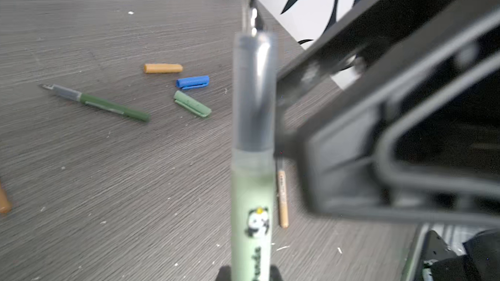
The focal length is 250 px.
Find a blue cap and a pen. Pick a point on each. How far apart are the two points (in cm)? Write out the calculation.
Blue cap: pixel (191, 82), depth ≈ 39.8 cm
Pen: pixel (58, 90), depth ≈ 29.6 cm
Offset across the image ≈ 14.1 cm
Depth offset = 39.8 − 29.6 = 10.2 cm
Distance = √(offset across the image² + depth offset²) = √(14.1² + 10.2²) = 17.4 cm
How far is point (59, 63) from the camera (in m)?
0.323
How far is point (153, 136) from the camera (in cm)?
32.6
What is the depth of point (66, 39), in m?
0.348
